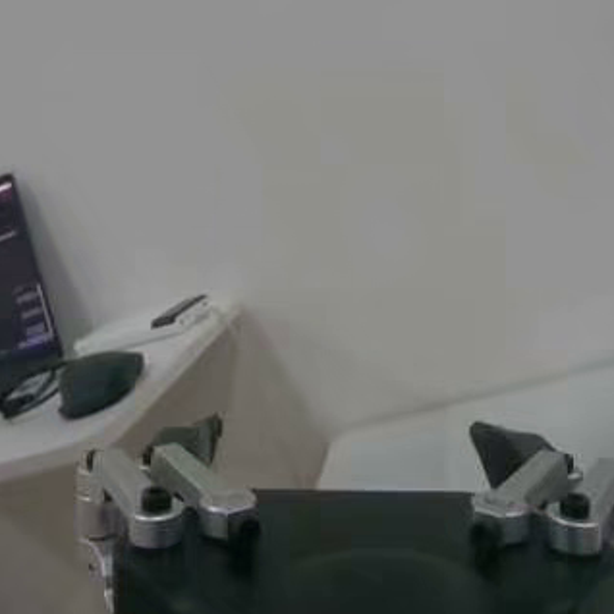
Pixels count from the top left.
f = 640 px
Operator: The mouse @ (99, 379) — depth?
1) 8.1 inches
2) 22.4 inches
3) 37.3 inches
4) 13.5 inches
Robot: 2)
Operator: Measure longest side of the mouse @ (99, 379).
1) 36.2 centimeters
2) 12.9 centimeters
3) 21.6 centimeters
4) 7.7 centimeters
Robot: 4)
